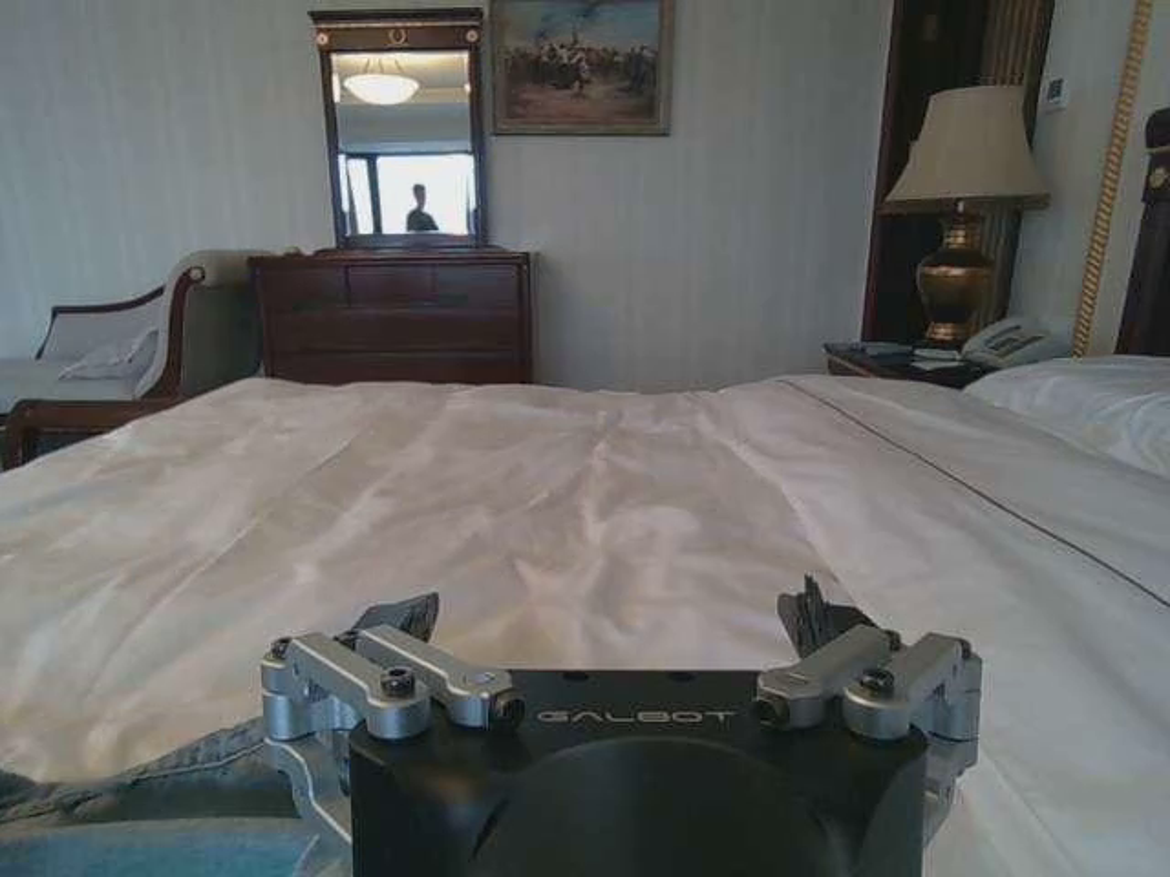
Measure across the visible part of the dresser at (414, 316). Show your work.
True size ≈ 113.0 cm
Opposite edges: (262, 316), (531, 316)
Size in pixels = 531 - 262 = 269 px
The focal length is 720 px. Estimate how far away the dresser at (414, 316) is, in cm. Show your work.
Depth = focal length × true size / size in pixels = 720 × 113.0 / 269 = 302.5 cm
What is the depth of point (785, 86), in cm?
317.6
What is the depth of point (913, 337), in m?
3.255
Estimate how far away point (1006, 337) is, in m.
1.869
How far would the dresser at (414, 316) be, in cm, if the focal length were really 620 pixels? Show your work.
Depth = focal length × true size / size in pixels = 620 × 113.0 / 269 = 260.4 cm
